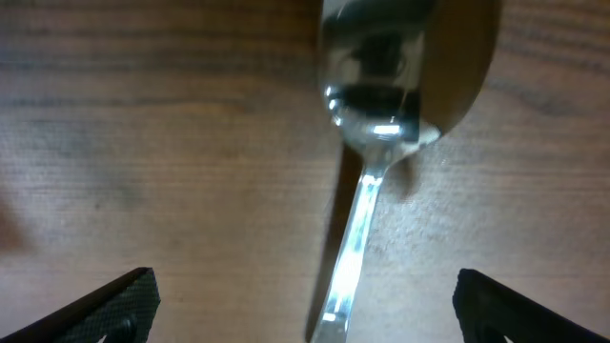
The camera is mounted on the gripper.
Q1. Making a collage where they overlap and the real depth order is kept, which of the spoon at <407, 48> or the shiny metal handle at <334, 320> goes behind?
A1. the shiny metal handle

Q2. With view-space z negative in front of the camera, would the spoon at <407, 48> or the shiny metal handle at <334, 320> have a z of smaller magnitude? Answer the shiny metal handle at <334, 320> or the spoon at <407, 48>.
A2. the spoon

